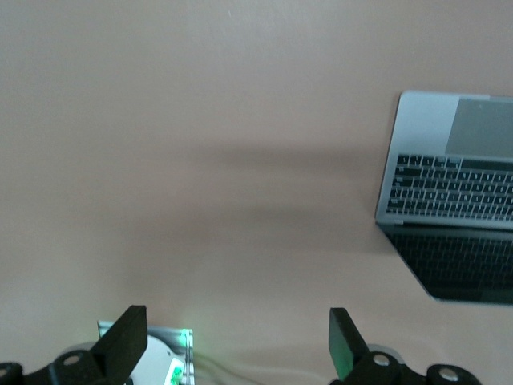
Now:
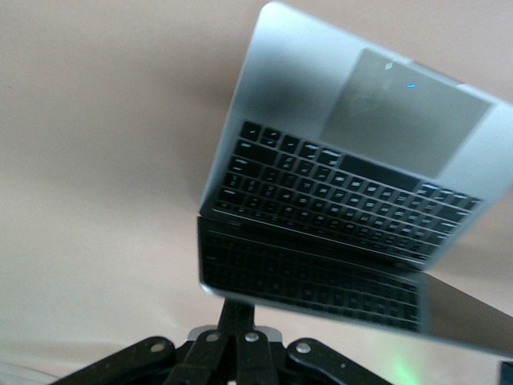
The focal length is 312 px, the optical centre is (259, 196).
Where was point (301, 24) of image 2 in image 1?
[422, 97]
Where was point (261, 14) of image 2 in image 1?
[401, 98]
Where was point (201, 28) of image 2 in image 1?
[370, 113]
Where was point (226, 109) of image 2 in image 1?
[386, 151]
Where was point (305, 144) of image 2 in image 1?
[437, 159]
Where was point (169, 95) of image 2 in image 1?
[355, 151]
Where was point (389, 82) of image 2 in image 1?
[480, 110]
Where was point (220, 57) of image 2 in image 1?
[381, 124]
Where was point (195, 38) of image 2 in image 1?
[367, 119]
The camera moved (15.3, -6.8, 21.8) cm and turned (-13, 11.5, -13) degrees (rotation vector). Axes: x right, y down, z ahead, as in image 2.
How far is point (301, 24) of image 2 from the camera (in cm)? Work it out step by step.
In image 1: (422, 97)
Lens distortion: small
Corrected for the turn = (422, 97) rotated by (13, -11.5, 13) degrees = (385, 59)
Shift in x = 385 - 301 = 84 px
Pixels from centre = 385 - 259 = 126 px
Depth = (focal length * move right - pixels from centre * move ahead) / shift = (312 * 15.3 - 126 * 21.8) / 84 = (4773.6 - 2746.8) / 84 = 2026.8 / 84 = 24.1 cm
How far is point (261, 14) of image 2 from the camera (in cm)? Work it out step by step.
In image 1: (401, 98)
Lens distortion: small
Corrected for the turn = (401, 98) rotated by (13, -11.5, 13) degrees = (366, 54)
Shift in x = 366 - 261 = 105 px
Pixels from centre = 366 - 259 = 107 px
Depth = (focal length * move right - pixels from centre * move ahead) / shift = (312 * 15.3 - 107 * 21.8) / 105 = (4773.6 - 2332.6) / 105 = 2441 / 105 = 23.2 cm
